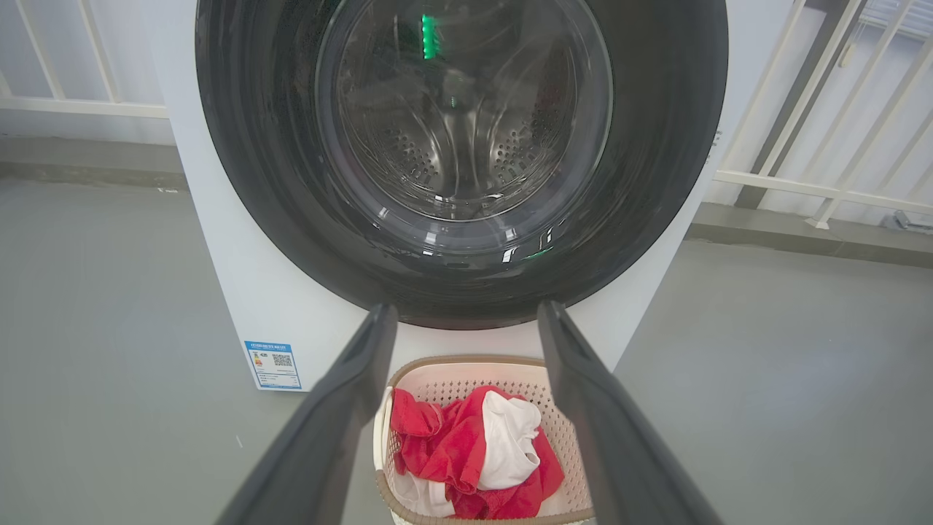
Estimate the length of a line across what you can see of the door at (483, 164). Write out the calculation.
Actual size ~ 48.7 cm
Opposite edges: (222, 164), (701, 164)
Apparent size = 701 - 222 = 479 px
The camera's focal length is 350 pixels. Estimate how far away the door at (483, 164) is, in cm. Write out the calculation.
Distance = focal length * actual size / apparent size = 350 * 48.7 / 479 = 35.6 cm
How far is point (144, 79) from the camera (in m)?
1.079
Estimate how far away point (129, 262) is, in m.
0.870
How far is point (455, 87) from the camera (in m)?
0.381
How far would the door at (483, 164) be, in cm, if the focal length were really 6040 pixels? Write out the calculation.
Distance = focal length * actual size / apparent size = 6040 * 48.7 / 479 = 614.1 cm
